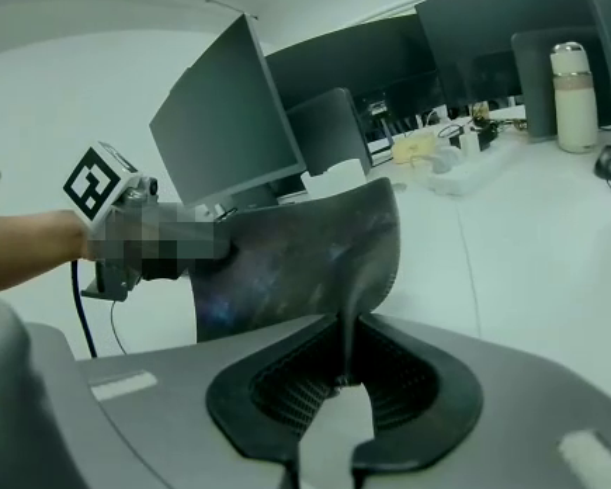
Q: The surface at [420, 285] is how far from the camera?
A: The camera is 19.9 cm from the surface at [420, 285].
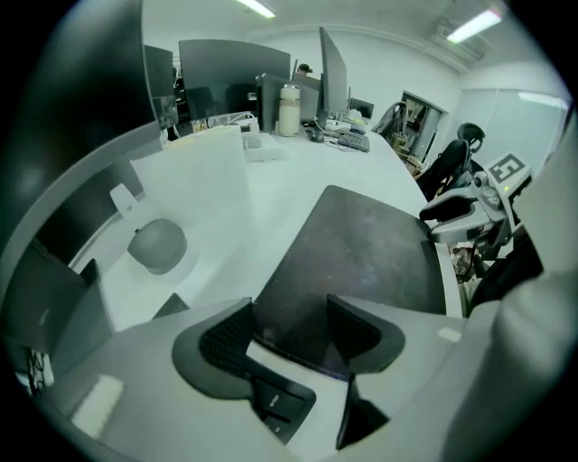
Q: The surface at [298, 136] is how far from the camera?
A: The camera is 52.3 cm from the surface at [298, 136].
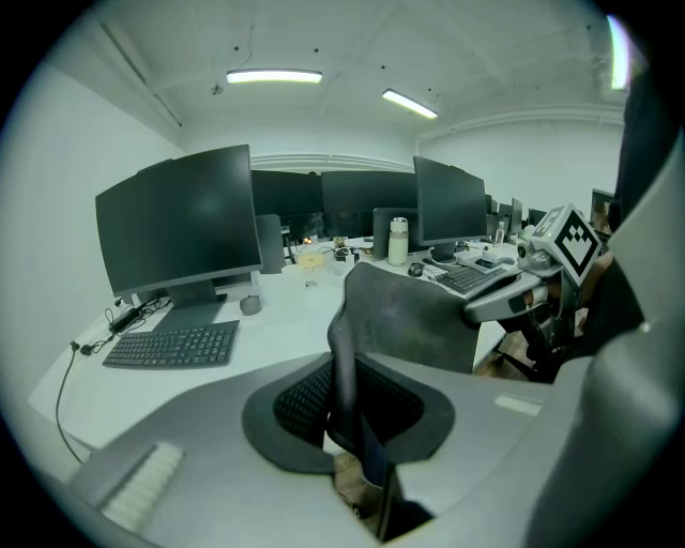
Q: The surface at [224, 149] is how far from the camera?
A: The camera is 27.8 cm from the surface at [224, 149].
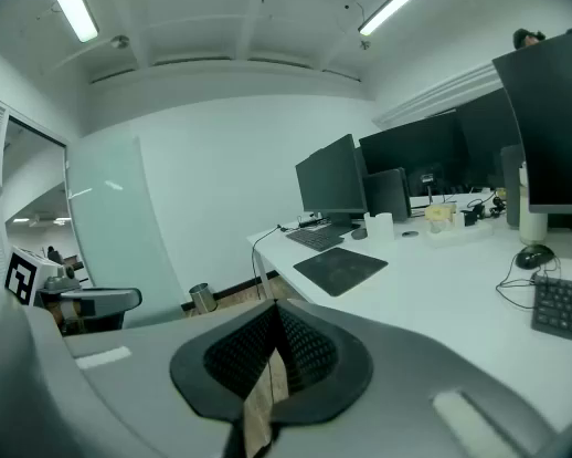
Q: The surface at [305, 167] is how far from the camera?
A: The camera is 96.1 cm from the surface at [305, 167].
